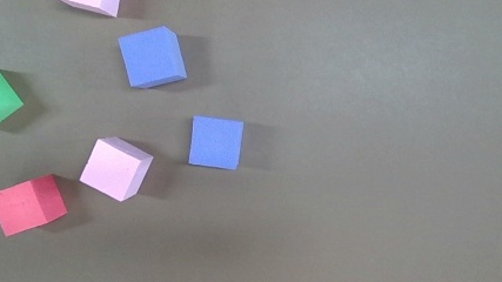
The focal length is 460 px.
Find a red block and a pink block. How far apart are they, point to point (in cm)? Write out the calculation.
Red block: pixel (29, 205), depth ~ 58.8 cm
Pink block: pixel (116, 167), depth ~ 57.5 cm
Difference in the image plane ~ 12.8 cm
Depth difference = 58.8 - 57.5 = 1.3 cm
Distance = sqrt(difference in the image plane**2 + depth difference**2) = sqrt(12.8**2 + 1.3**2) = 12.9 cm
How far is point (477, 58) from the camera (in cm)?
60.3
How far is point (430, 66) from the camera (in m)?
0.61
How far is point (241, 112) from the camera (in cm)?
62.2
